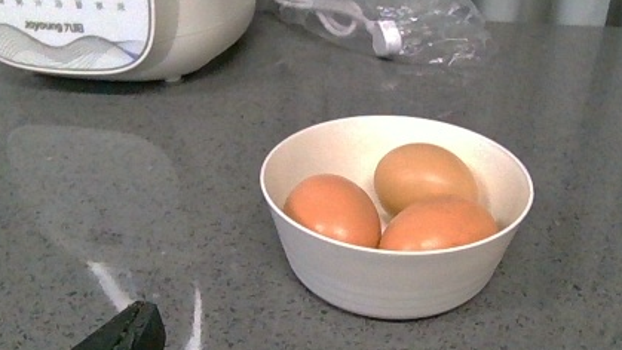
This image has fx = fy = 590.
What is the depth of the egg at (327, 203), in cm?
27.0
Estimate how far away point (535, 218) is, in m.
0.316
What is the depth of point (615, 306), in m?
0.257
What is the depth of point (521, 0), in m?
0.659
